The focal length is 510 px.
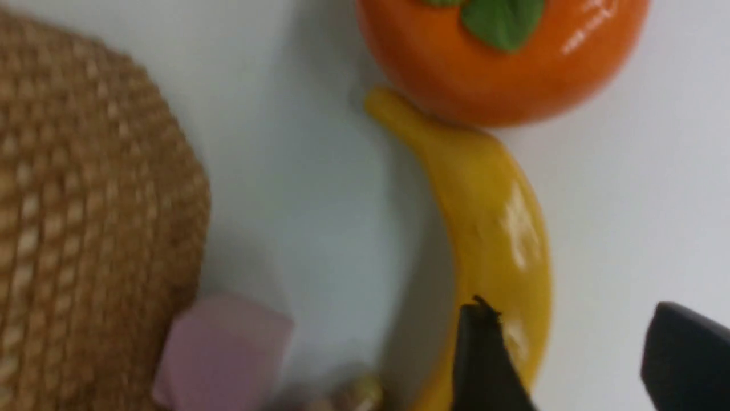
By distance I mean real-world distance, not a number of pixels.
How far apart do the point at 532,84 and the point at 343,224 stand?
0.088m

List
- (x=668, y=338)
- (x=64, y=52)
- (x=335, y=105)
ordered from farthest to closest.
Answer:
1. (x=335, y=105)
2. (x=64, y=52)
3. (x=668, y=338)

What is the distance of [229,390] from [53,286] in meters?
0.067

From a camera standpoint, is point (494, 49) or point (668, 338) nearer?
point (668, 338)

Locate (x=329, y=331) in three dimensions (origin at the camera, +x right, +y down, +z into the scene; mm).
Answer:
(-15, 47, 202)

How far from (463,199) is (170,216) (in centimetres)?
10.4

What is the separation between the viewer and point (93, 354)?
0.159 m

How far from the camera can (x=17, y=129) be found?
0.127 m

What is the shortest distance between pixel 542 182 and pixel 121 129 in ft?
0.470

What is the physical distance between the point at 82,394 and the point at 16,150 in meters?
0.078

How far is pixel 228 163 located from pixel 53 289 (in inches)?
3.37

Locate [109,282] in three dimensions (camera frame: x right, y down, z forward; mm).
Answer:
(-79, 22, 159)

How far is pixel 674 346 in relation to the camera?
10.4 centimetres

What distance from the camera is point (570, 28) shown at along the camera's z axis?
0.130 m

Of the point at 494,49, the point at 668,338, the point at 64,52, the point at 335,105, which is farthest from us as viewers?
the point at 335,105

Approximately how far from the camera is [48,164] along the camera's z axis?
13.1cm

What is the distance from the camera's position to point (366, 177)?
19.6 cm

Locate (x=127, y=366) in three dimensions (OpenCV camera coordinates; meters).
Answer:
(-0.083, 0.053, 0.179)

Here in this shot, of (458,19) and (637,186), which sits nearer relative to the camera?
(458,19)

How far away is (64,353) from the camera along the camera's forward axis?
0.479 feet

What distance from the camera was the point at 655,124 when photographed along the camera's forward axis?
0.571 ft

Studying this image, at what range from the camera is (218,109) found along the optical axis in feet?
0.683
